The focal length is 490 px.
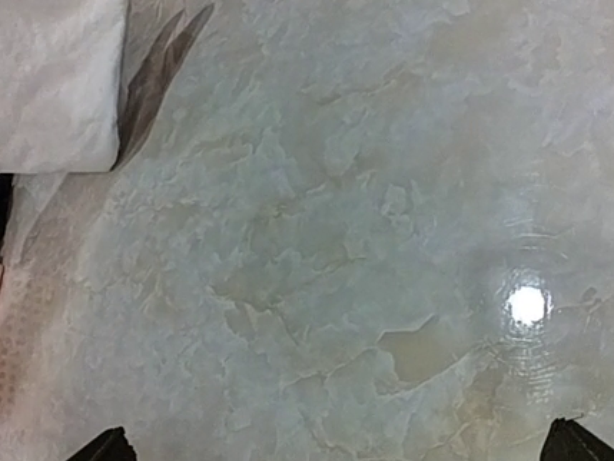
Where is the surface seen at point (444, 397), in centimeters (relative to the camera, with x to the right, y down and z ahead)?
(5.9, 7.3, 19.9)

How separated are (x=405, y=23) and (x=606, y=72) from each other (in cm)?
13.2

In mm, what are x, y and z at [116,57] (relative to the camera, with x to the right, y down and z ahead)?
(-159, -140, 366)

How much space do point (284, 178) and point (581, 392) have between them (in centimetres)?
20.6

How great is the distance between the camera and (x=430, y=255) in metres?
0.227

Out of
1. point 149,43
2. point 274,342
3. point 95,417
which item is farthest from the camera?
point 149,43

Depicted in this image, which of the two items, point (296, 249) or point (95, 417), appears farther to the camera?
point (95, 417)

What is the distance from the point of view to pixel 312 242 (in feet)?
0.884

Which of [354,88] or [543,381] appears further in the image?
[354,88]

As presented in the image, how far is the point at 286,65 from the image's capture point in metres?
0.337

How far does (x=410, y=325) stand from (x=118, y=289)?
9.53 inches

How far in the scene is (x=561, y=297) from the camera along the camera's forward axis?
18.4 centimetres

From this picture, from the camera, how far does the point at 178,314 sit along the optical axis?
31.3cm

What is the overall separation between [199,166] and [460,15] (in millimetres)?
210

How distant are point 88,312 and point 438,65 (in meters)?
0.328

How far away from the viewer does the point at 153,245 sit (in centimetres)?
35.4

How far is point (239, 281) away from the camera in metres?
0.291

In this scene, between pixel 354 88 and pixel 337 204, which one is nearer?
pixel 337 204

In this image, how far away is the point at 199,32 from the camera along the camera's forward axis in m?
0.432

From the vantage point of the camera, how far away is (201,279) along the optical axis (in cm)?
31.1

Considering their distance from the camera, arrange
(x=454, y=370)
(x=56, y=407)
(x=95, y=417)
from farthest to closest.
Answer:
(x=56, y=407) → (x=95, y=417) → (x=454, y=370)

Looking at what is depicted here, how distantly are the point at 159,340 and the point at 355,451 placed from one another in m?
0.162

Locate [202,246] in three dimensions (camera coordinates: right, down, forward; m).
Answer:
(-0.070, 0.011, 0.321)
